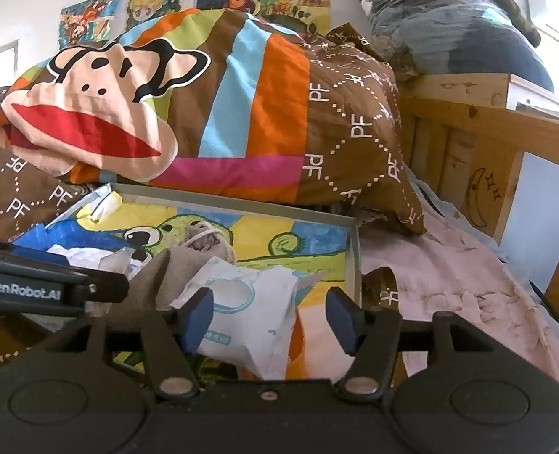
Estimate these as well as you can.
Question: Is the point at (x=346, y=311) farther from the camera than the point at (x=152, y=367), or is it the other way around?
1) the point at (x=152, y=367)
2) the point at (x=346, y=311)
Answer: 2)

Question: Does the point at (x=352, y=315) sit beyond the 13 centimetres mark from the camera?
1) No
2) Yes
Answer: 1)

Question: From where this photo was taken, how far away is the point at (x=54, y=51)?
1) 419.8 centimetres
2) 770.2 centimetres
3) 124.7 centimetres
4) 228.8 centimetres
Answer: 3)

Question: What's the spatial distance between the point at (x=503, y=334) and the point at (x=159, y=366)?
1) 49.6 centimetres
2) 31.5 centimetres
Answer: 2)

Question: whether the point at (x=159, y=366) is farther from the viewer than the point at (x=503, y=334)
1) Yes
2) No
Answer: 2)

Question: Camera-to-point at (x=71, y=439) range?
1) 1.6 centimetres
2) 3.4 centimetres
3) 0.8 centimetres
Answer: 2)

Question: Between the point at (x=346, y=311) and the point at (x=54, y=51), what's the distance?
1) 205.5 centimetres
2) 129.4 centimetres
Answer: 1)

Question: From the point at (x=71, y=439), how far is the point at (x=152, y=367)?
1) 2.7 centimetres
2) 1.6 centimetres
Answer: 1)

